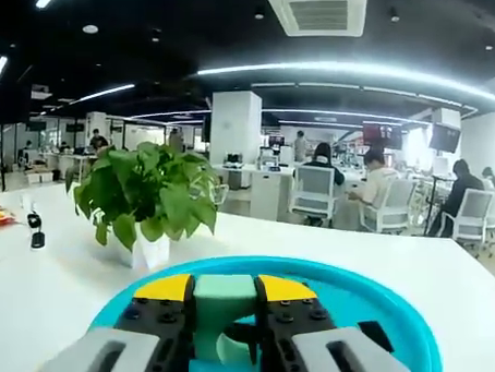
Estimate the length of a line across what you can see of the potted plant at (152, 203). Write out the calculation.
Actual size ~ 19.9 cm
Edges: (120, 150), (173, 239)
Apparent size = sqrt((173 - 120)**2 + (239 - 150)**2) = 104 px
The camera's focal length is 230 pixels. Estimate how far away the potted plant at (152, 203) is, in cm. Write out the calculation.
Depth = focal length * actual size / apparent size = 230 * 19.9 / 104 = 44.0 cm
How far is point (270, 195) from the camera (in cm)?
310.6
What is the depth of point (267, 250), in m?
0.64
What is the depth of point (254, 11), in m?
2.12
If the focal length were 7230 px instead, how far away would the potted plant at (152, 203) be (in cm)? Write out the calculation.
Depth = focal length * actual size / apparent size = 7230 * 19.9 / 104 = 1383.4 cm
